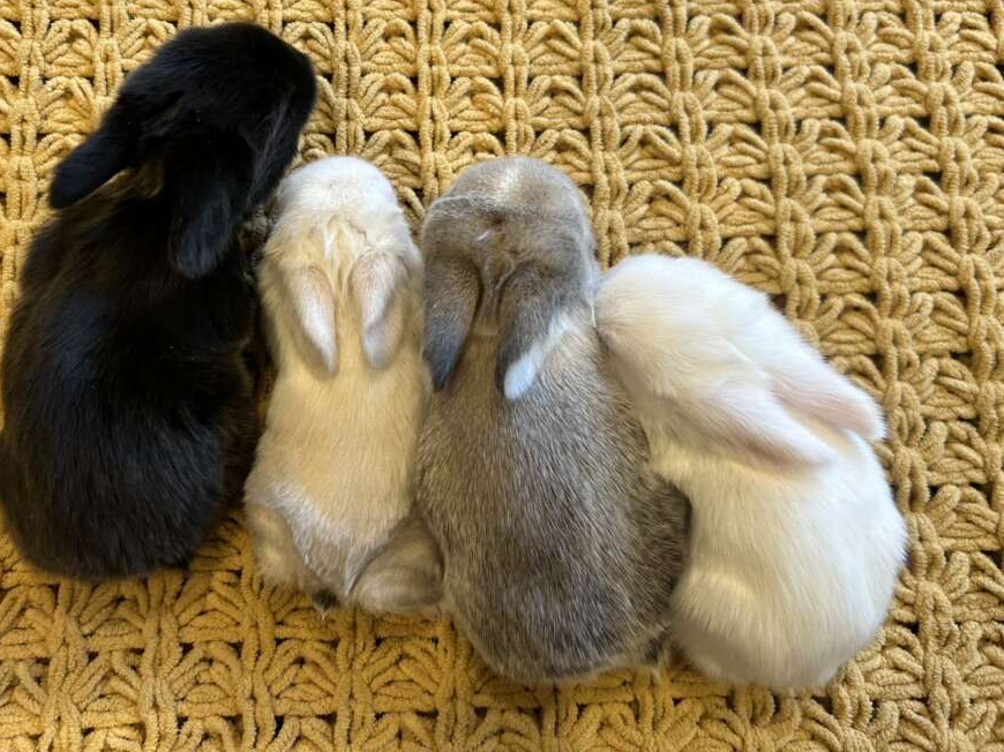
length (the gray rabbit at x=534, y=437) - 145 millimetres
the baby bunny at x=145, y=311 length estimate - 161 millimetres
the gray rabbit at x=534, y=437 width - 61 millimetres
